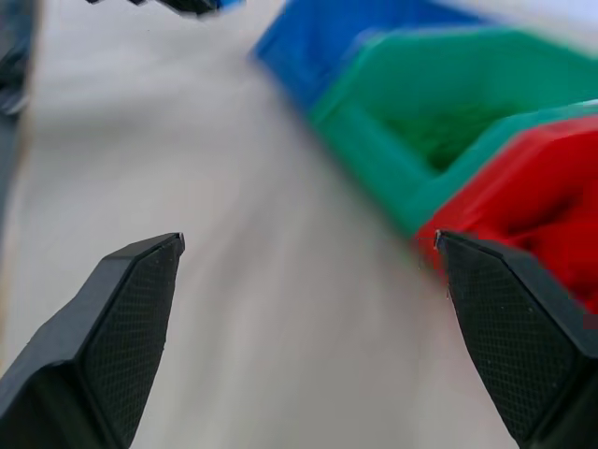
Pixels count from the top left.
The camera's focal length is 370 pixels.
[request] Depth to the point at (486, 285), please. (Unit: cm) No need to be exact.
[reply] 8 centimeters.
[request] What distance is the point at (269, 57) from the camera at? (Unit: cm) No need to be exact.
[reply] 31 centimeters.
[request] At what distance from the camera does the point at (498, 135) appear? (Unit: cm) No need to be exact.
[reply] 16 centimeters.
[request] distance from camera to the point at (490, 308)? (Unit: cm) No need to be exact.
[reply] 8 centimeters.
